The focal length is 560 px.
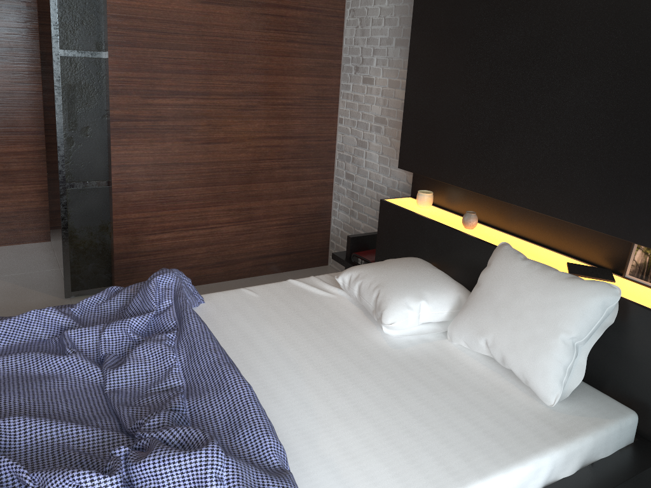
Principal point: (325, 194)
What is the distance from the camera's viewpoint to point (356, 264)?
3364 millimetres

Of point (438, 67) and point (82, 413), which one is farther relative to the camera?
point (438, 67)

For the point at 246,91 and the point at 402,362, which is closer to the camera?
the point at 402,362

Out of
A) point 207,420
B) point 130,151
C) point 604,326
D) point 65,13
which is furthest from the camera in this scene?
point 130,151

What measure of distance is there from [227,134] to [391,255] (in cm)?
131

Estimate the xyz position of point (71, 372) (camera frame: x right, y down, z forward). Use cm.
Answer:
(-78, 55, 173)

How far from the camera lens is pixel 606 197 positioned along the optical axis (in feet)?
6.75

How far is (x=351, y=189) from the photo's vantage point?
3840mm

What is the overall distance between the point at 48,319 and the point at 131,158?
4.82 ft

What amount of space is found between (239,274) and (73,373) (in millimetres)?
2103

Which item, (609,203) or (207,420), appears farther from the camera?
(609,203)

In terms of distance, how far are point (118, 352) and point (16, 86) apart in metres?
2.88

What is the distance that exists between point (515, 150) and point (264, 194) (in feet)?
6.07

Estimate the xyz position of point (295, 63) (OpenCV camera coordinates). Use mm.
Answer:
(-193, -849, 3662)

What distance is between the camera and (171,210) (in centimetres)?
347

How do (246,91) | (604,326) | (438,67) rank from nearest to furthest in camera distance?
(604,326) < (438,67) < (246,91)

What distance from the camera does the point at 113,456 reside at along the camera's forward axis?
4.12 feet

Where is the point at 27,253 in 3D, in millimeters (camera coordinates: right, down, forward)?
(-2139, 431, 4033)

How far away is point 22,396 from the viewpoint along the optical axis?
1.57m

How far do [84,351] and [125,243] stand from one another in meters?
1.58

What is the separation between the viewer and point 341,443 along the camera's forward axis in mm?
1603

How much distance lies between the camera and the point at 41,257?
399 cm

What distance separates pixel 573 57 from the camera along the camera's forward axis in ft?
7.00
